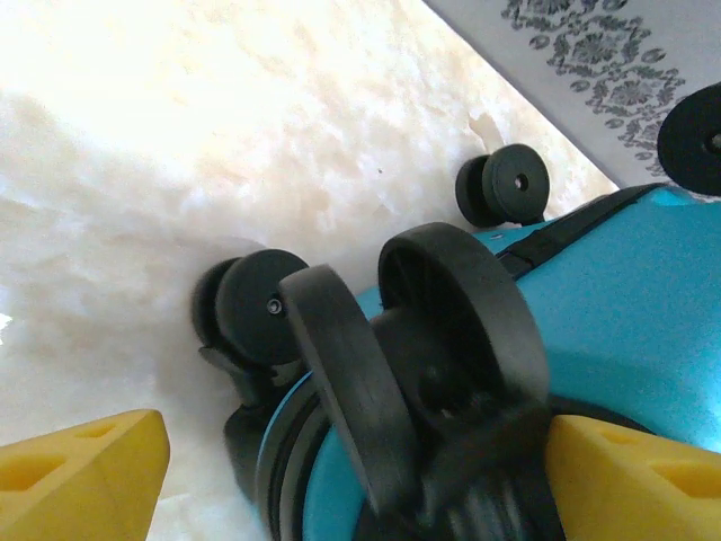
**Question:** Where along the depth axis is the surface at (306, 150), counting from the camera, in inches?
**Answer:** It's about 10.8 inches away.

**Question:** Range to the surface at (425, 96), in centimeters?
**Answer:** 32.9 centimeters, roughly.

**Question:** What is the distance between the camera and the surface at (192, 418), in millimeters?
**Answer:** It's about 236 millimeters away.

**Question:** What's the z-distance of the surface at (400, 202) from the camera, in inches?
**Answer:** It's about 12.4 inches away.

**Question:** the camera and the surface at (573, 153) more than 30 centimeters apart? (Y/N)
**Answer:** Y

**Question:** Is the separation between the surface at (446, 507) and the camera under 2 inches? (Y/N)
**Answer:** N

